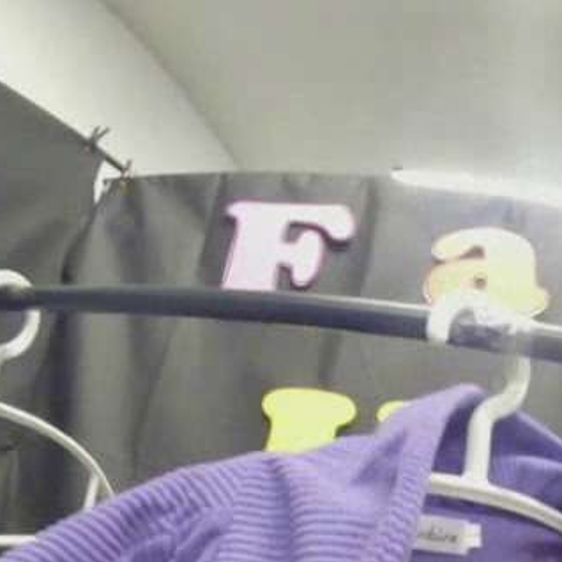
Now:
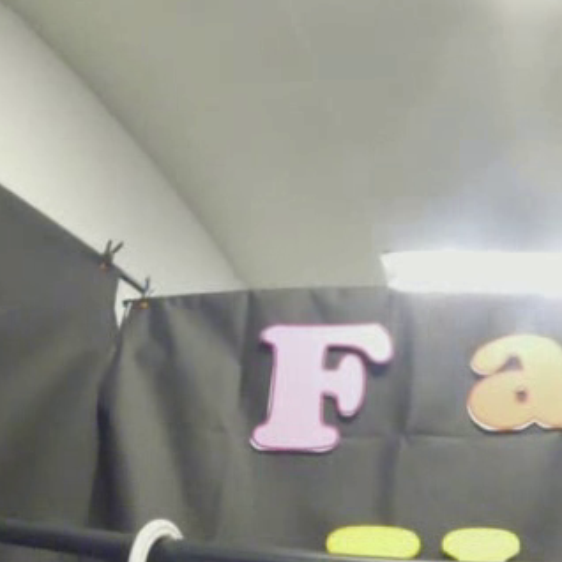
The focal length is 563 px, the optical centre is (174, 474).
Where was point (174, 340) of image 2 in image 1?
[144, 212]
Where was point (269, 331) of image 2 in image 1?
[235, 206]
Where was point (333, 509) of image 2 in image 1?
[273, 371]
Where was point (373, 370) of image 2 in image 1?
[332, 246]
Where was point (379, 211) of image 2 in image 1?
[392, 123]
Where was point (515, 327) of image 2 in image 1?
[483, 222]
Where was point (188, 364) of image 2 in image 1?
[154, 234]
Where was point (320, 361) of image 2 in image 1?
[280, 235]
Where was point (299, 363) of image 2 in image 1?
[259, 235]
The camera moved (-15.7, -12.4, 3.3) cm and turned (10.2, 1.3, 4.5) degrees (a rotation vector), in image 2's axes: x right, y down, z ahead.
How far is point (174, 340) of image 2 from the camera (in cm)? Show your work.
In image 1: (144, 212)
Lens distortion: too large to triangulate
Depth by eye ≈ 137.6 cm
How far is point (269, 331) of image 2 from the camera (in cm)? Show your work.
In image 1: (235, 206)
Lens distortion: too large to triangulate
Depth by eye ≈ 129.0 cm
